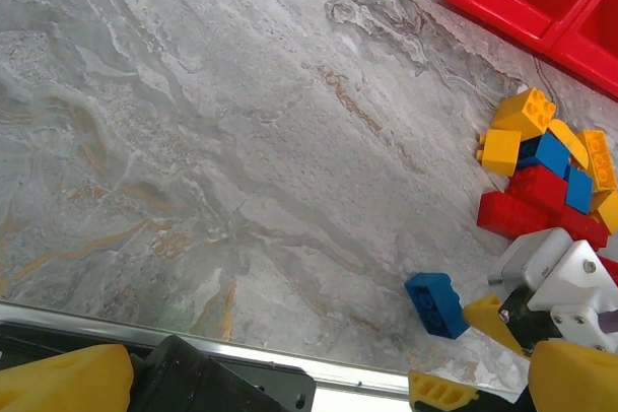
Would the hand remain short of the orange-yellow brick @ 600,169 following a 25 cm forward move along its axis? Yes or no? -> Yes
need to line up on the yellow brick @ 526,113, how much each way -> Approximately 17.6 cm right and 0.3 cm up.
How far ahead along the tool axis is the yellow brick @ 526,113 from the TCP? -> About 28.8 cm, forward only.
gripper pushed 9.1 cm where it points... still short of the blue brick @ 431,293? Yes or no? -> Yes
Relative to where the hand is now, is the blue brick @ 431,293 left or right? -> Looks like right.
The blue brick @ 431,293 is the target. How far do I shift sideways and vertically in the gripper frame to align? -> The sideways and vertical offset from the gripper's axis to the blue brick @ 431,293 is 7.9 cm right and 11.0 cm down.
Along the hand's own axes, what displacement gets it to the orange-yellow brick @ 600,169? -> You'd move 28.1 cm right, 6.0 cm down and 32.1 cm forward.
